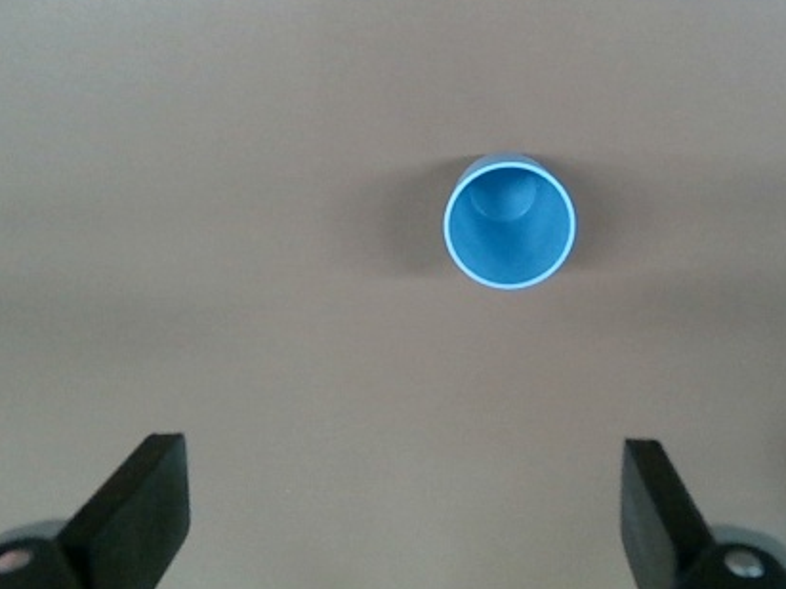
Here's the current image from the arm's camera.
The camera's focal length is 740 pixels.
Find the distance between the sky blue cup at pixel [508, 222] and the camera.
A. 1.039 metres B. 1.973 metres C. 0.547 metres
C.
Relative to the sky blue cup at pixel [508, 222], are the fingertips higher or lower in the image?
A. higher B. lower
B.
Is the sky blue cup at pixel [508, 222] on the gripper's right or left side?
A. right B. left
A.
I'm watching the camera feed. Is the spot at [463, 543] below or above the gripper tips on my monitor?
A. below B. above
A.
